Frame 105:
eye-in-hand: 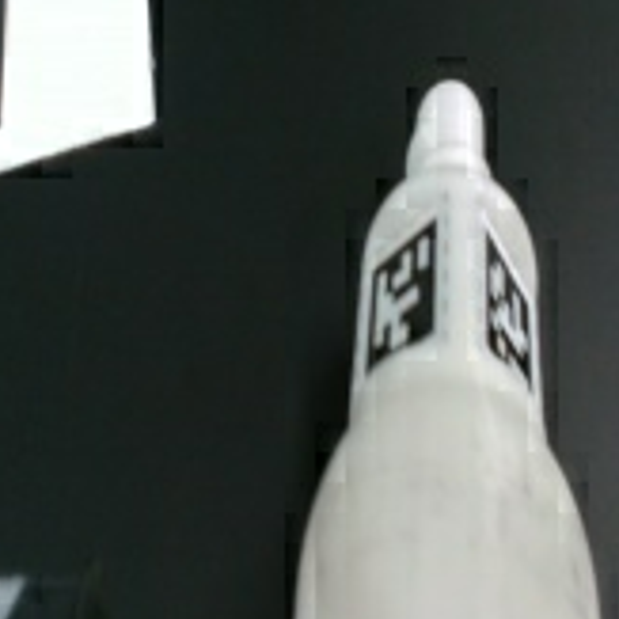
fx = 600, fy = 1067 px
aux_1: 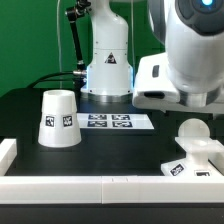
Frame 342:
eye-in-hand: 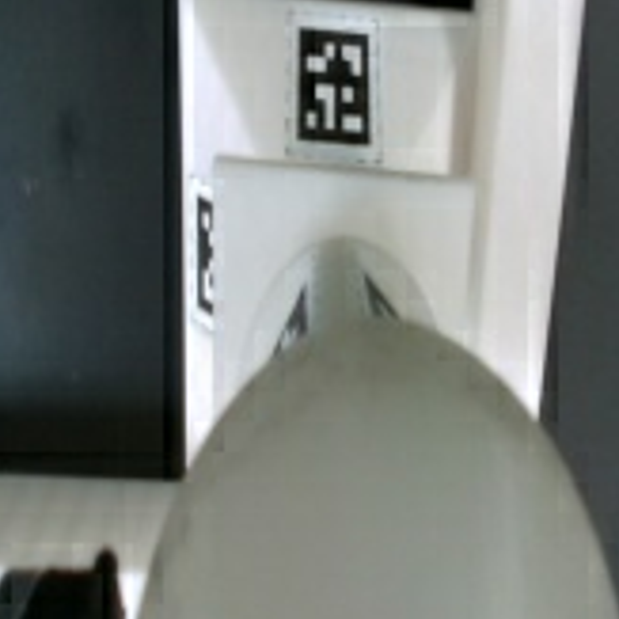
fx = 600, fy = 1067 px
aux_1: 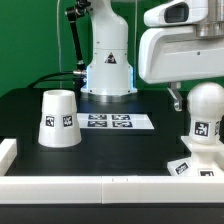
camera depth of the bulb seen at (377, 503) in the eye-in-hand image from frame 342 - 60 mm
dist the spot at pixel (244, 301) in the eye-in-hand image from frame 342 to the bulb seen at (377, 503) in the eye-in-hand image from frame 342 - 76 mm
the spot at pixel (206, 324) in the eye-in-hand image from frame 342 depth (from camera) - 188 mm
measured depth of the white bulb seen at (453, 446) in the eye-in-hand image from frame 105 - 105 mm
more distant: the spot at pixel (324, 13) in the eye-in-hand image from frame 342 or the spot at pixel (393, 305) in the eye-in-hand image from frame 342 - the spot at pixel (324, 13) in the eye-in-hand image from frame 342
